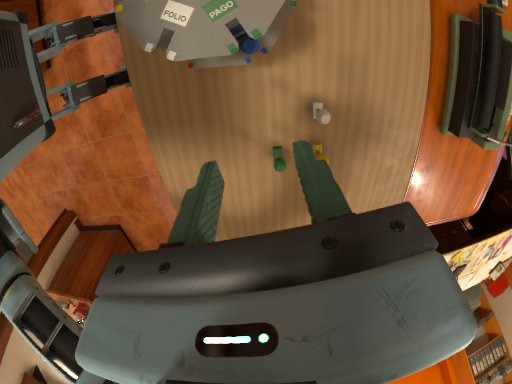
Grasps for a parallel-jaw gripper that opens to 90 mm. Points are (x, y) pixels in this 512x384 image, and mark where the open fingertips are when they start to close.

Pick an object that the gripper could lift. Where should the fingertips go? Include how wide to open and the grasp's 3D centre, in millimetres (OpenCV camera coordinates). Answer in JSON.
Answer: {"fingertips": [[310, 120], [329, 104]], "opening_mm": 43, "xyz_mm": [110, -136, 365]}

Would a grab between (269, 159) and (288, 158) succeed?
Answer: Yes

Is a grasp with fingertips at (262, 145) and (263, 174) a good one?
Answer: No

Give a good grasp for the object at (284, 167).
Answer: [[275, 173], [283, 143]]

